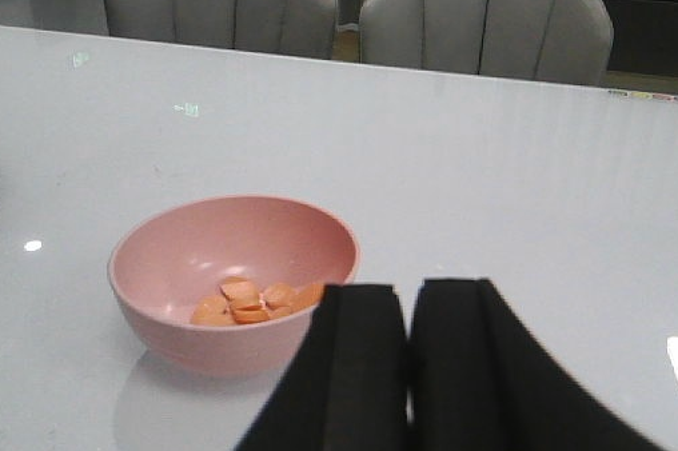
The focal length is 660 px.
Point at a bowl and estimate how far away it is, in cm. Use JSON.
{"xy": [172, 260], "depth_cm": 39.9}
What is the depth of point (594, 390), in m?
0.373
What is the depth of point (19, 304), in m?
0.407
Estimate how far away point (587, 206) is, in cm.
58.0
